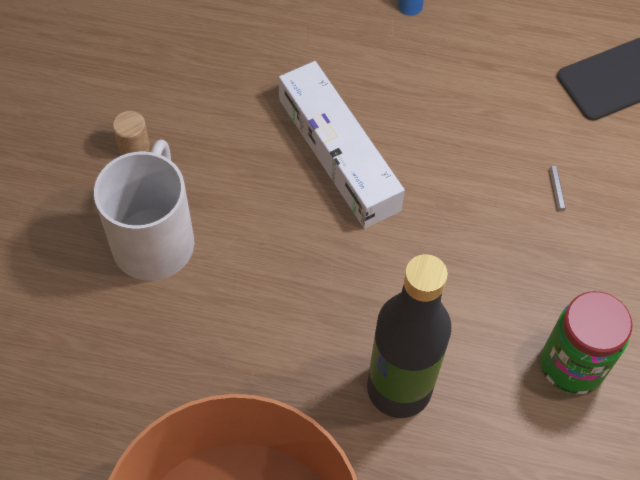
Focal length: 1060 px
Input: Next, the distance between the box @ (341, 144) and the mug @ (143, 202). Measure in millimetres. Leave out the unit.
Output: 203
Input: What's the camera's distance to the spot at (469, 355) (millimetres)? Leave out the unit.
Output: 985
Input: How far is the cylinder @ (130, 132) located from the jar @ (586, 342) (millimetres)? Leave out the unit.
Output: 482
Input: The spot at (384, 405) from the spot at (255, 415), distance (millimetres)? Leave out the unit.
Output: 129
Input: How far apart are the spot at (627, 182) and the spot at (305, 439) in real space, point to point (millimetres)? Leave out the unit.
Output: 446
